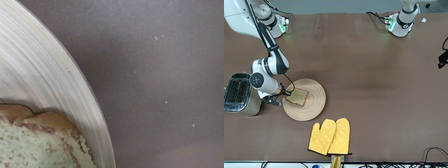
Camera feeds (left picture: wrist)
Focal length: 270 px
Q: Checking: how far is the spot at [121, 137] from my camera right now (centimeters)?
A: Close to 20.0cm.
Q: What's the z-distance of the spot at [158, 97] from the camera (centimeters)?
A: 19.5cm, roughly.
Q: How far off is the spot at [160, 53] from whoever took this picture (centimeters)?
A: Approximately 18.8cm.
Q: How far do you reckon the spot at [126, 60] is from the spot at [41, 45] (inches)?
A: About 2.6in.
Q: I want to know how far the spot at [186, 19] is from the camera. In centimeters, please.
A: The camera is 18.5cm from the spot at [186, 19].
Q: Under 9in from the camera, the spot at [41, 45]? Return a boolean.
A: true
